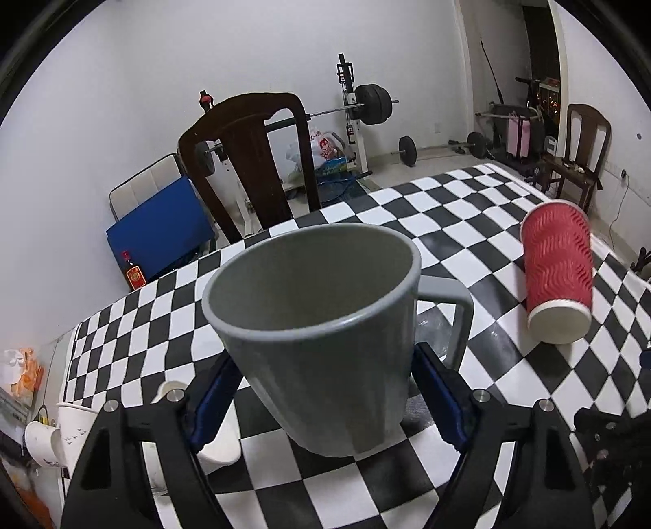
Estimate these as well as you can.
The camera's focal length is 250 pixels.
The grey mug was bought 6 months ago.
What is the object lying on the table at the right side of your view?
It is a red paper cup with a textured sleeve, lying on its side.
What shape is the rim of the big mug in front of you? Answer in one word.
Round
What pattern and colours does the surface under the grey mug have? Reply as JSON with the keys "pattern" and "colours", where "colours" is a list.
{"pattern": "checkered", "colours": ["black", "white"]}
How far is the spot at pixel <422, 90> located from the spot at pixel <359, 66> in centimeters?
67.8
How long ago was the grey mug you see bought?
The grey mug was bought 6 months ago.
